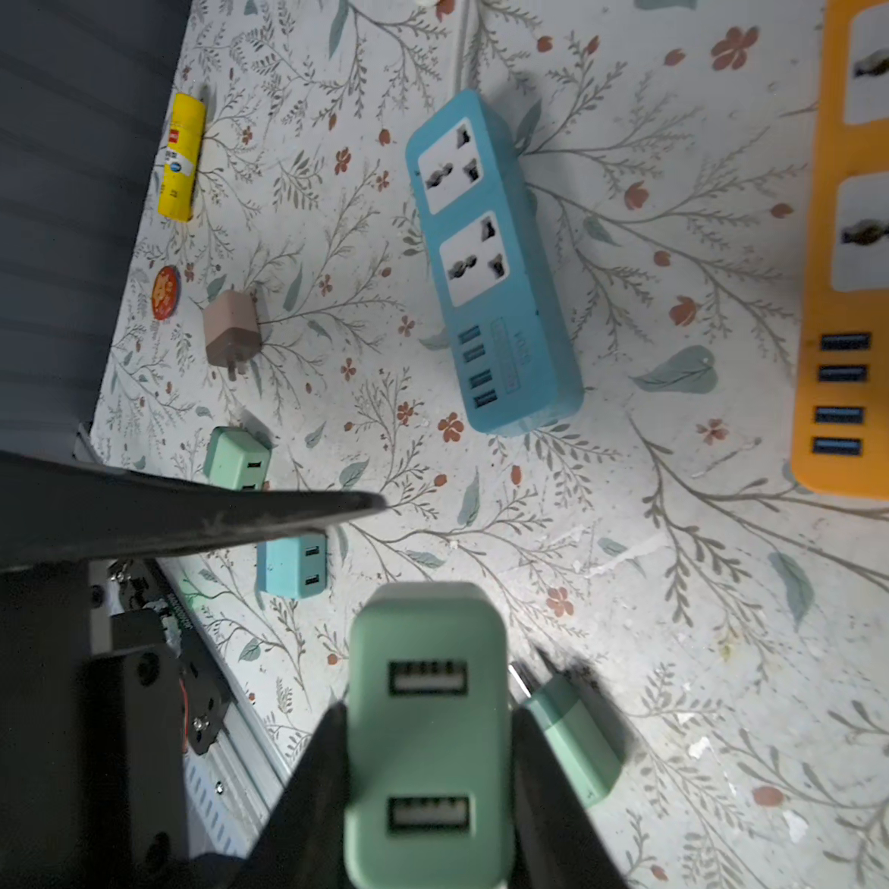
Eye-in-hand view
Question: Turn the picture upside down. Is the yellow tube now to the left or right of the blue power strip?
(A) right
(B) left
Answer: A

Question: Suppose a radar at the camera lens pinged once. Would the echo off the dusty pink charger arrive before the echo off the blue power strip?
(A) yes
(B) no
Answer: B

Question: If the camera may only move in a straight line, which of the mint-green plug or the dusty pink charger is the longer trip to bump?
(A) the mint-green plug
(B) the dusty pink charger
Answer: B

Question: After rotating the image a quarter turn to the left, would the dusty pink charger sit above or below the blue power strip?
(A) above
(B) below
Answer: B

Question: Which side of the yellow tube, left or right from the camera's view, is farther from the mint-green plug for a hand to reach in?
(A) right
(B) left
Answer: B

Question: If some code reports x(the mint-green plug) > x(the dusty pink charger) for this photo, which way across the image, left or right, does its x-axis run?
(A) right
(B) left
Answer: A

